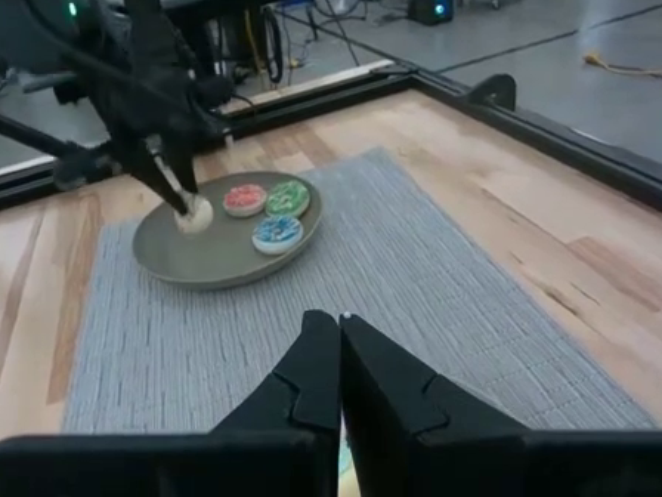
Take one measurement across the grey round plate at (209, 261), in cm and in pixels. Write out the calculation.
Real size ≈ 19.4 cm
Opposite edges: (138, 262), (320, 201)
Apparent size = √((320 − 138)² + (262 − 201)²) = 192 px
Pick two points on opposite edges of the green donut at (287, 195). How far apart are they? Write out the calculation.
Real size ≈ 4.4 cm
Opposite edges: (268, 198), (309, 198)
Apparent size = 309 − 268 = 41 px
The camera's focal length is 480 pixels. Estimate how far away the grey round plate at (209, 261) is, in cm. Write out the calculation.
Distance = focal length × real size ÷ apparent size = 480 × 19.4 ÷ 192 = 48.5 cm
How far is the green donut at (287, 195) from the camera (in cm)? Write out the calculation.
Distance = focal length × real size ÷ apparent size = 480 × 4.4 ÷ 41 = 51.5 cm
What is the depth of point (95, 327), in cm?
42.5
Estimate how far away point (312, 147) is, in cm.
65.3
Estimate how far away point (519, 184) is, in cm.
49.0
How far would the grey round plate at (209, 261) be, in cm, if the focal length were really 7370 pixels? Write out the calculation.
Distance = focal length × real size ÷ apparent size = 7370 × 19.4 ÷ 192 = 744.7 cm
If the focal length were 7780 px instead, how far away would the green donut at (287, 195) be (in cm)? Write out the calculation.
Distance = focal length × real size ÷ apparent size = 7780 × 4.4 ÷ 41 = 834.9 cm
